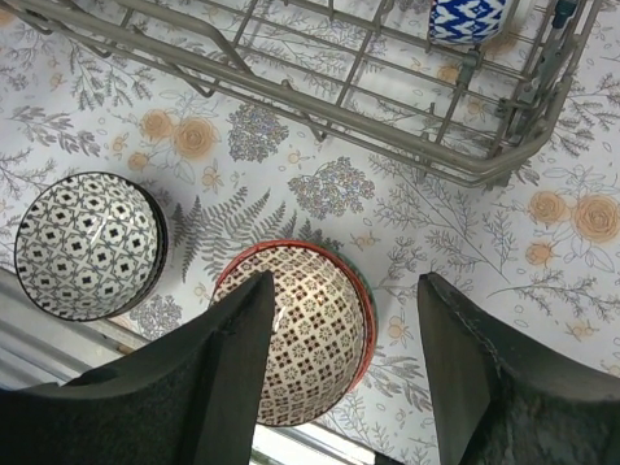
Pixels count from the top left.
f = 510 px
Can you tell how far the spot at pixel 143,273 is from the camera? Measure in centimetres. Roughly 39.0 centimetres
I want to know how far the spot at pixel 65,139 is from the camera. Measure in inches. Roughly 19.7 inches
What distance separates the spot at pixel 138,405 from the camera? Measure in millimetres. Roughly 60 millimetres
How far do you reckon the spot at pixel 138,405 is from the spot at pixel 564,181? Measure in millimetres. Roughly 421 millimetres
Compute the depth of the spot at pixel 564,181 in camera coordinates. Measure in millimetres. Roughly 406 millimetres
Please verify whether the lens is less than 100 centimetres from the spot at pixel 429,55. Yes
